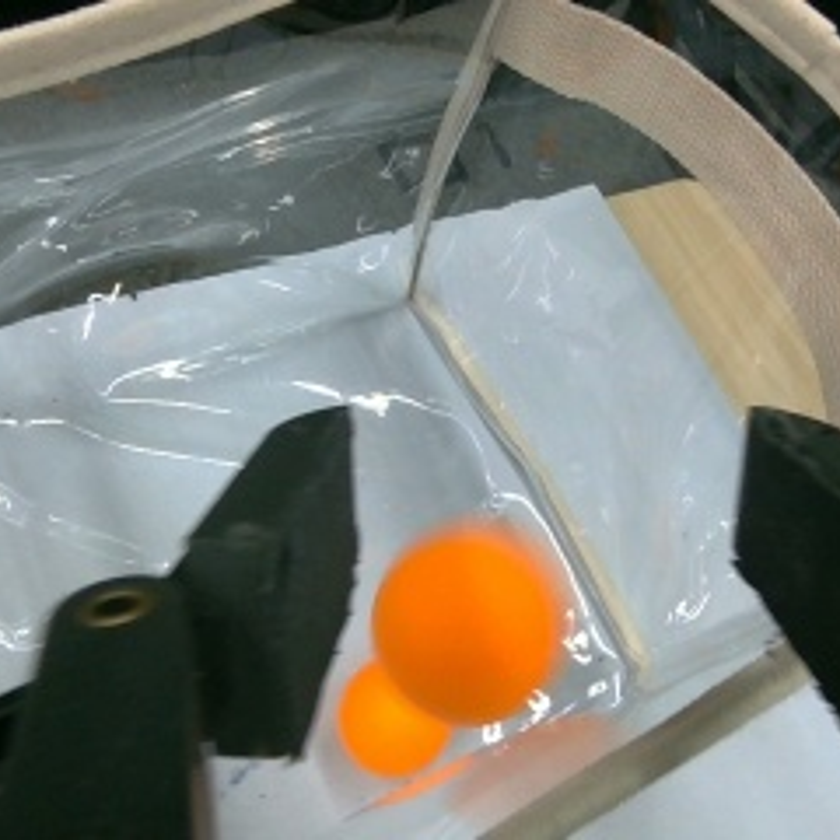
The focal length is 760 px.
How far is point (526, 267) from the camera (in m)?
0.39
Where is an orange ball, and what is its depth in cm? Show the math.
Position in the image: (397, 740)
Edge pixels: (344, 693), (425, 765)
Apparent span = √((425 - 344)² + (765 - 693)²) = 108 px
Real span ≈ 3.7 cm
Distance = focal length × real span / apparent span = 760 × 3.7 / 108 = 26.0 cm
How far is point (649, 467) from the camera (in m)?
0.35
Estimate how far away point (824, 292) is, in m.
0.20
